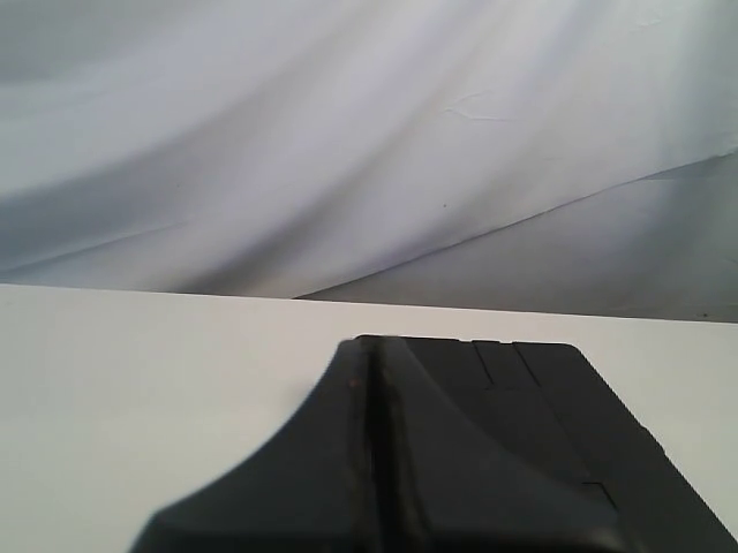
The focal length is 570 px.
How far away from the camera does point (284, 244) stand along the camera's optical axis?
3.198 ft

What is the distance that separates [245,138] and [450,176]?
34.3 centimetres

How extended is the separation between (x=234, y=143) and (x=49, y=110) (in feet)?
0.923

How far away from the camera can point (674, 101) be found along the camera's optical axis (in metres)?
0.936

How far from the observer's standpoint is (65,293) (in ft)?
2.272

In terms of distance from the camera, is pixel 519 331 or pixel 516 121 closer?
pixel 519 331

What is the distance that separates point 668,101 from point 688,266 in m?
0.312

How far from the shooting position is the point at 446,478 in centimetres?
6.5

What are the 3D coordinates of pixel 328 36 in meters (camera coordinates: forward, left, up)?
(0.863, 0.059, 0.325)

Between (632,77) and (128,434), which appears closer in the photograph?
(128,434)

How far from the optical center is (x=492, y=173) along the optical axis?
0.965 m

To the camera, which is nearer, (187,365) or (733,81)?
(187,365)

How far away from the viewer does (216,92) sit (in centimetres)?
87.6

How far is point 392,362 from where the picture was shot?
0.336ft

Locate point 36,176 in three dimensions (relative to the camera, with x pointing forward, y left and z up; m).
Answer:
(0.901, 0.519, 0.117)

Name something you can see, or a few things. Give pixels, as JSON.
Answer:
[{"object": "case", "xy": [554, 416]}]

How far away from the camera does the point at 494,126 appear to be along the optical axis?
0.936 meters

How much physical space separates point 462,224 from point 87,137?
0.625 meters
